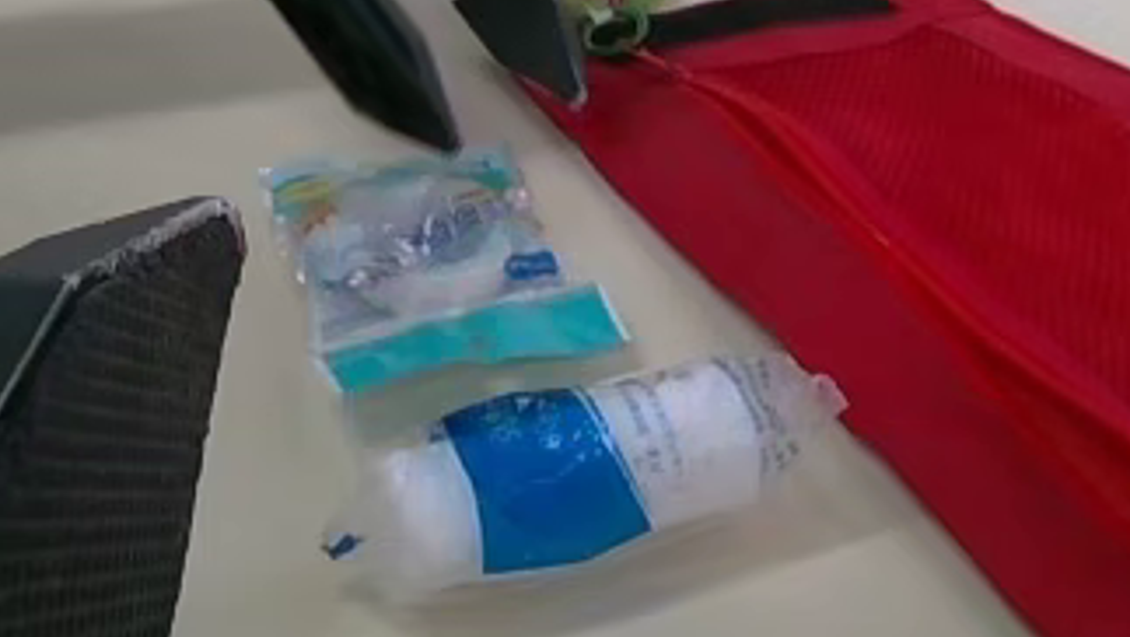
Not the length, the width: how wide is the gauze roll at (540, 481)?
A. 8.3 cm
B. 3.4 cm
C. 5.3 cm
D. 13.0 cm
B.
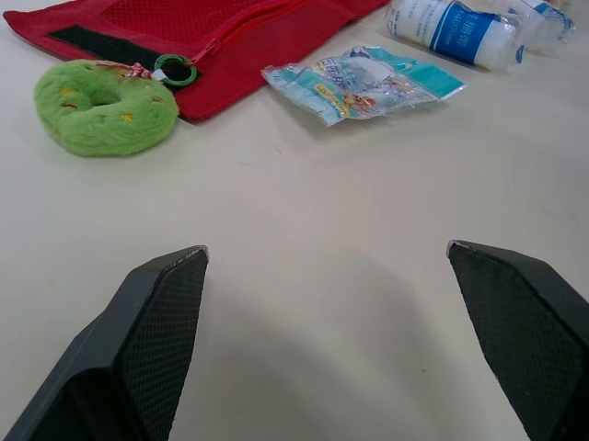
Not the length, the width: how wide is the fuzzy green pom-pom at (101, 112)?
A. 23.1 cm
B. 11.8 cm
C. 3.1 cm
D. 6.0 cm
D.
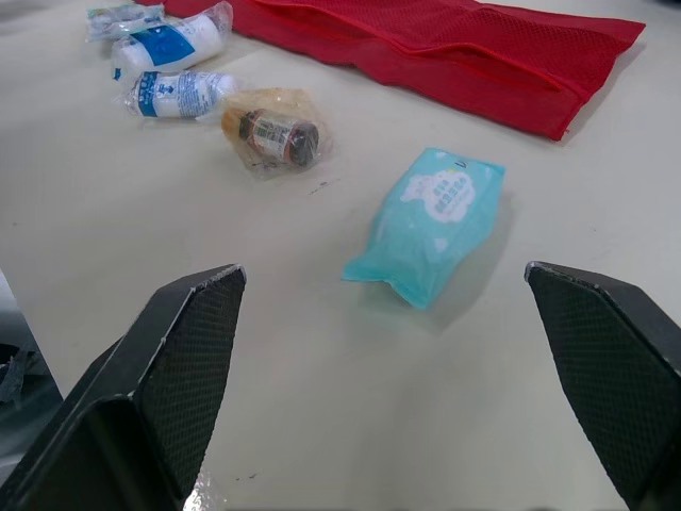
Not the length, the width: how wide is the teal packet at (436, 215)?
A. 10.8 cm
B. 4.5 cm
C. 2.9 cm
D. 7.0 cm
B.
